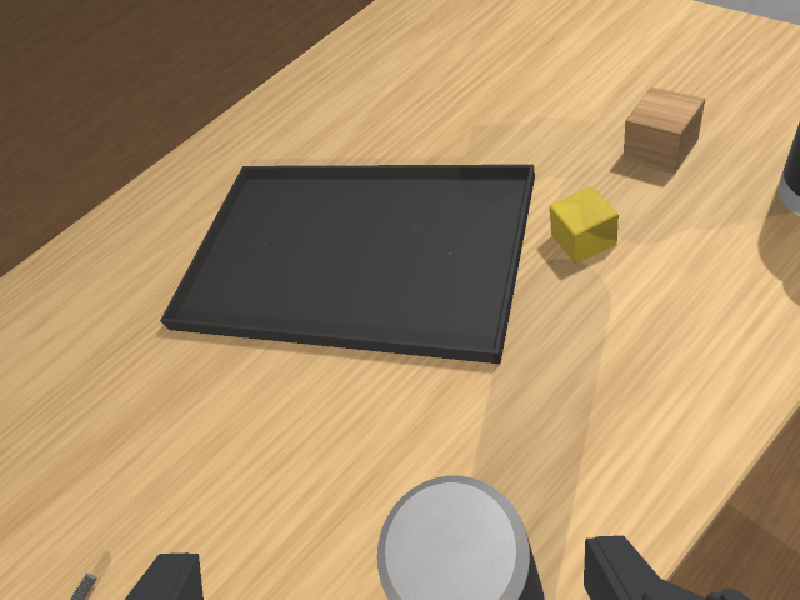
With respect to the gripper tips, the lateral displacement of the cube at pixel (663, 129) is 192 millimeters to the right.
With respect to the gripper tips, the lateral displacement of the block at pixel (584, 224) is 130 millimeters to the right.
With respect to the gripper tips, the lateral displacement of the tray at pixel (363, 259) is 17 millimeters to the left.
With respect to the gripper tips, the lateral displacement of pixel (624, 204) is 173 millimeters to the right.
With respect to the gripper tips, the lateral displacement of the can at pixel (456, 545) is 22 millimeters to the right.
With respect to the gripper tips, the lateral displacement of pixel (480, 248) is 69 millimeters to the right.
